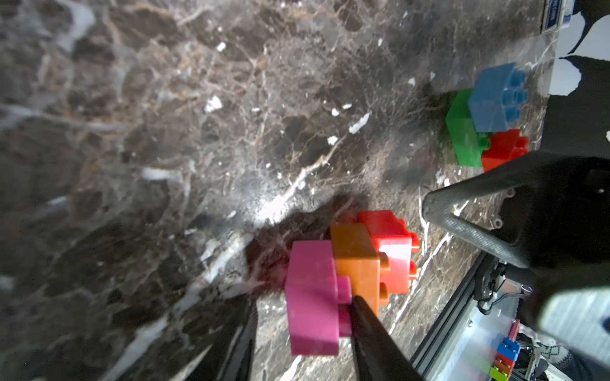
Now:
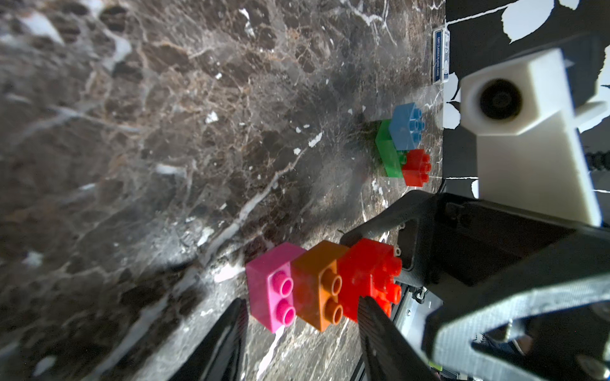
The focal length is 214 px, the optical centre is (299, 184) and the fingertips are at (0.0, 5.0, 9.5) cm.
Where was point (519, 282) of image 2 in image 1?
out of view
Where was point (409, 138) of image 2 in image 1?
[497, 115]
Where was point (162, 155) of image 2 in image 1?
[149, 157]
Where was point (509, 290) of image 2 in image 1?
out of view
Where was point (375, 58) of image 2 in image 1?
[455, 2]
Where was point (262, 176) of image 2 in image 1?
[284, 175]
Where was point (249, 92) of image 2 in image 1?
[265, 66]
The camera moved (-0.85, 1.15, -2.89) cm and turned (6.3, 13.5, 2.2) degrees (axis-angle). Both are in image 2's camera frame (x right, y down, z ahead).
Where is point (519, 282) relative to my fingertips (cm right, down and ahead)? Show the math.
Same point in image 1: out of view, so can't triangulate
Depth ≈ 7.6 cm
Right of the camera ≈ 7.9 cm
Down from the camera ≈ 3.3 cm
From the fingertips = (right, down, depth) - fingertips = (7.9, 3.3, 7.6) - (0.0, 5.0, 9.5) = (7.9, -1.7, -1.9) cm
If I closed now, would that point be between the fingertips? no
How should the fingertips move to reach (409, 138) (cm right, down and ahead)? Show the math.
Same point in image 1: (497, 115)
Lens distortion: small
With the camera's turn undone = (497, 115) rotated by (-6.3, -13.5, -2.2) degrees = (414, 144)
Shift in y = 144 - 138 = 6 px, too small to triangulate
Depth ≈ 21.6 cm
Right of the camera ≈ 11.2 cm
Down from the camera ≈ -4.4 cm
From the fingertips = (right, down, depth) - fingertips = (11.2, -4.4, 21.6) - (0.0, 5.0, 9.5) = (11.2, -9.4, 12.1) cm
If I closed now, would that point be between the fingertips? no
